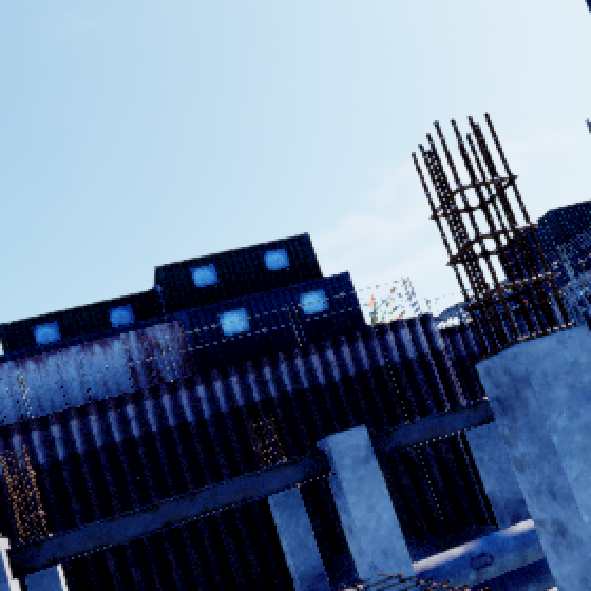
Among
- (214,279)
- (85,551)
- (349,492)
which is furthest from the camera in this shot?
(214,279)

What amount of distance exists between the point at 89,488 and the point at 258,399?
5158mm

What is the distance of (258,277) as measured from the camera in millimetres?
25732

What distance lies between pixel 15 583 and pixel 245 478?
127 inches

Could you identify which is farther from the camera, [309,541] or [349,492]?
[309,541]

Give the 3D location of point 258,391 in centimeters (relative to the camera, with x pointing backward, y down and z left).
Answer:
(-1922, 288, 107)

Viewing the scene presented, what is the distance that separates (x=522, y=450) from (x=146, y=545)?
14516mm

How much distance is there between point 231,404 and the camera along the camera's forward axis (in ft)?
62.4

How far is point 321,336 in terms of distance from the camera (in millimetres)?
22828

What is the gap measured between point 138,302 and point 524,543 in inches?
747

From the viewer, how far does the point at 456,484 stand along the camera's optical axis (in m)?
19.5

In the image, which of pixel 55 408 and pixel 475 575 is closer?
pixel 475 575

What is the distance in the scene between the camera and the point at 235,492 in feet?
29.6

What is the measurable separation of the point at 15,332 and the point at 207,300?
745cm

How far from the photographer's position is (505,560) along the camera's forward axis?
11.3 meters

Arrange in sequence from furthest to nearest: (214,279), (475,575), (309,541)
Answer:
(214,279), (309,541), (475,575)

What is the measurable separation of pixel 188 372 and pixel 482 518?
10039mm

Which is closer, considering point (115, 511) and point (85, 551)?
point (85, 551)

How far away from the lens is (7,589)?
25.5ft

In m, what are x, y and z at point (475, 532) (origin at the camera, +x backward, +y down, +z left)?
(-18.96, 6.99, -5.24)

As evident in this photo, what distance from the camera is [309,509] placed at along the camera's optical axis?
60.1 ft

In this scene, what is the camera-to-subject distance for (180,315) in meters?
22.0

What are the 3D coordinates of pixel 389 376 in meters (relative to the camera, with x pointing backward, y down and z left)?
(-20.26, 2.59, -2.83)
